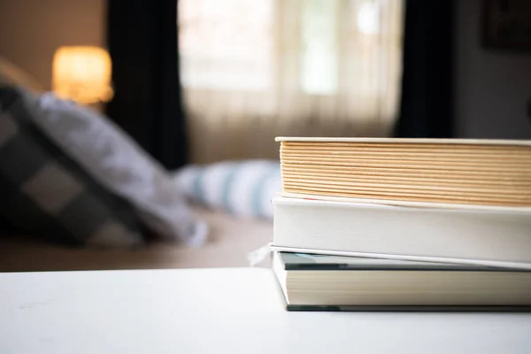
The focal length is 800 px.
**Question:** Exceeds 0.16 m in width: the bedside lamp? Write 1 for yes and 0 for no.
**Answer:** 1

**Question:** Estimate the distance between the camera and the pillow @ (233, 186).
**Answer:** 2.57 m.

